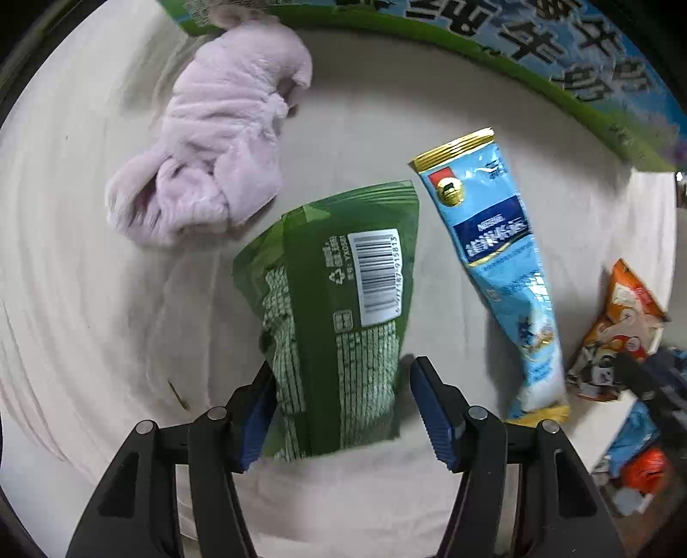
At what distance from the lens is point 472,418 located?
65mm

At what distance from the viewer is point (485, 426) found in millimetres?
60

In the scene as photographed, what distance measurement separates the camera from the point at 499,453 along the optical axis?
49 mm

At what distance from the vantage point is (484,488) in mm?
41

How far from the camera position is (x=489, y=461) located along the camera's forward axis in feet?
0.156

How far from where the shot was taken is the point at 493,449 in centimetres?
5.1

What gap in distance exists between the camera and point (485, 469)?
4.6 cm

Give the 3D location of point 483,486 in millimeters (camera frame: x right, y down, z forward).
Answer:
(32, 46, 42)

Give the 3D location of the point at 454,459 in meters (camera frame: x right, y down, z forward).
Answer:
(0.029, 0.046, 0.056)

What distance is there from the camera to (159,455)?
1.93 inches

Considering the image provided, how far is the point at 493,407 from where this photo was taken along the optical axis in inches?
4.79
